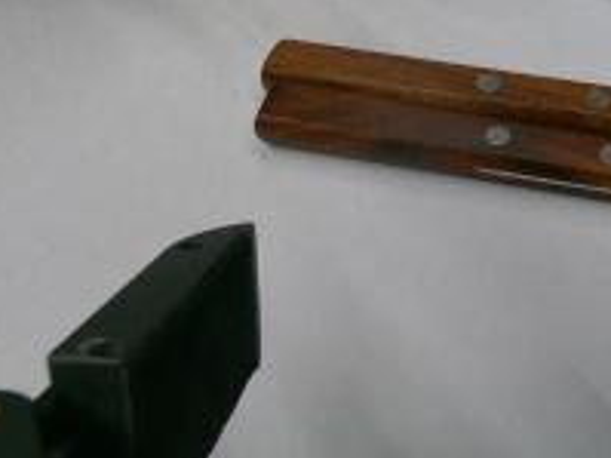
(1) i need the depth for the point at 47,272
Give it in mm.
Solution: 167
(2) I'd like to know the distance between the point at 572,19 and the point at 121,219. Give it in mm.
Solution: 134
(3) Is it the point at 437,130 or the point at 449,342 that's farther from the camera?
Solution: point at 437,130
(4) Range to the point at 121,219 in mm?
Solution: 172
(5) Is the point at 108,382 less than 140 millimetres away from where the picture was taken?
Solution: yes
